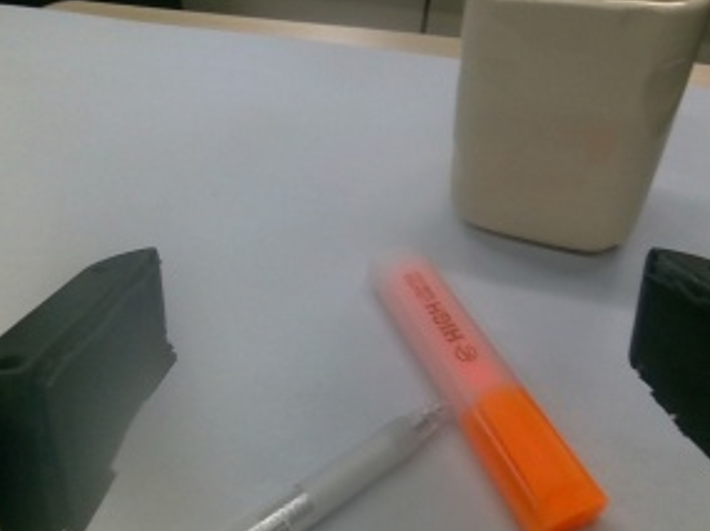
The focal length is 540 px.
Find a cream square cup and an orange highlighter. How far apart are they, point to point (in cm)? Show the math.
Cream square cup: pixel (574, 93), depth: about 19.1 cm
Orange highlighter: pixel (487, 402), depth: about 17.1 cm
Offset across the image: about 10.9 cm
Depth offset = 19.1 - 17.1 = 2.0 cm
Straight-line distance = sqrt(offset across the image^2 + depth offset^2) = sqrt(10.9^2 + 2.0^2) = 11.1 cm
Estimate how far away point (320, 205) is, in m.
0.279
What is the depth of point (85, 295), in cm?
7.7
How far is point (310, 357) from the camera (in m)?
0.204
